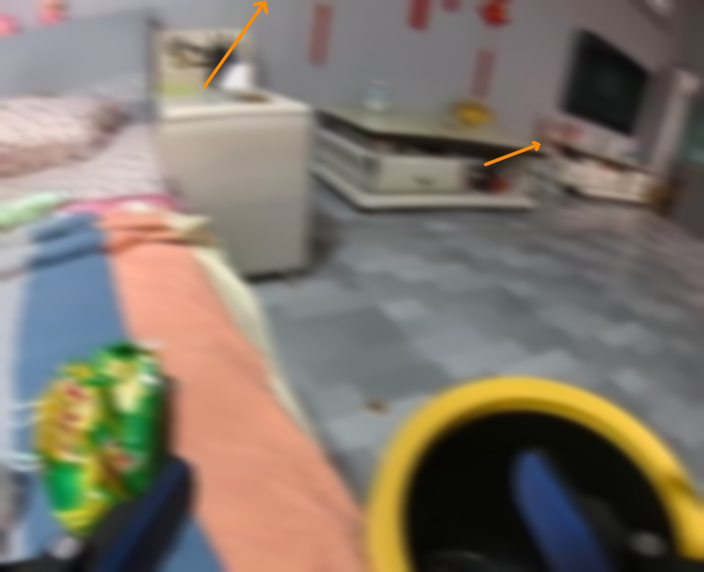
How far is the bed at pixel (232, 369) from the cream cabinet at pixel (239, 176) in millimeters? roughly 965mm
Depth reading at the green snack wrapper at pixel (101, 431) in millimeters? roughly 210mm
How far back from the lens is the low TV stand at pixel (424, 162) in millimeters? roughly 2070mm
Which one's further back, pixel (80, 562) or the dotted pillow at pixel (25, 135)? the dotted pillow at pixel (25, 135)
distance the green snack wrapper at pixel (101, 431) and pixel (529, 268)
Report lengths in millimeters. roughly 1915mm
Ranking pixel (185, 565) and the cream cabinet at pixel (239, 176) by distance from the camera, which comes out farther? the cream cabinet at pixel (239, 176)
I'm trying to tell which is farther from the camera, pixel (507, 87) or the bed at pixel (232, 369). pixel (507, 87)
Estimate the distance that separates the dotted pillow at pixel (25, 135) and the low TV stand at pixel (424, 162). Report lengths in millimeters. roughly 1793mm
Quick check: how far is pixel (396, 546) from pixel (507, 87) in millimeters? roughly 3334mm
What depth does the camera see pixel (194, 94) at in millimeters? roughly 1524mm
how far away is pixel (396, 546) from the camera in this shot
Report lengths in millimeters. roughly 201mm
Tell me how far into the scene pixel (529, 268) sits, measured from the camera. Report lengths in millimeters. roughly 1850mm
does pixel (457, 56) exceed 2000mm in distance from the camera yes
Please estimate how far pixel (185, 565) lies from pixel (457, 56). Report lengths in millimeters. roughly 3032mm
